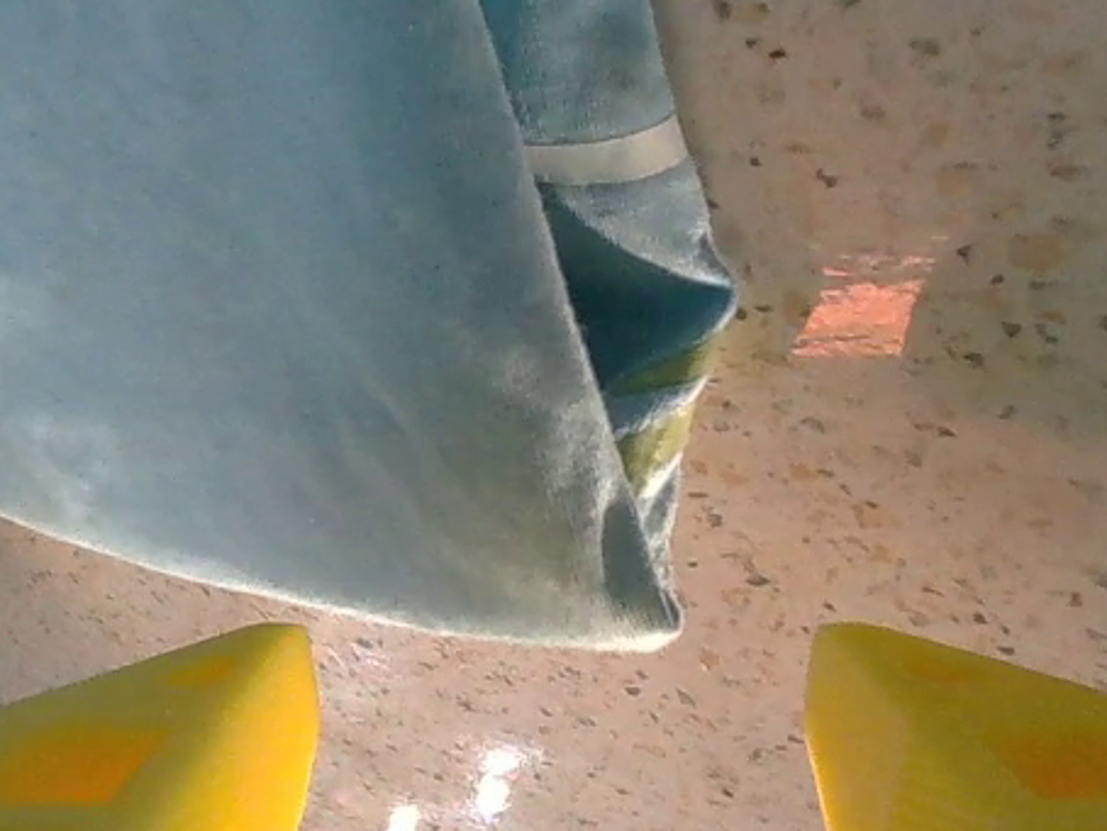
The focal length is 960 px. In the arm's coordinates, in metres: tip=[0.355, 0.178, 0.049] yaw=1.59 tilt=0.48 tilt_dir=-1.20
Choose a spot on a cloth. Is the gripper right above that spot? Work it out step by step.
Cloth: pixel (235, 225)
Where the gripper would land: (614, 567)
Offset right in the picture ≈ -0.043 m
Offset up in the picture ≈ 0.032 m
Picture right, in the arm's axes = (cos(yaw), sin(yaw)) = (cos(1.59), sin(1.59)) = (-0.019, 1.000)
Picture up, in the arm's axes = (-sin(yaw), cos(yaw)) = (-1.000, -0.019)
Move = offset right × picture right + offset up × picture up = -0.043 × (-0.019, 1.000) + 0.032 × (-1.000, -0.019) = (-0.031, -0.044) m
New position = tip + move = (0.355, 0.178) + (-0.031, -0.044) = (0.324, 0.134) m
Distance to move = √((-0.031)² + (-0.044)²) = 0.054 m
Lined up (within 0.02 m)? 0.054 ≥ 0.02, so no
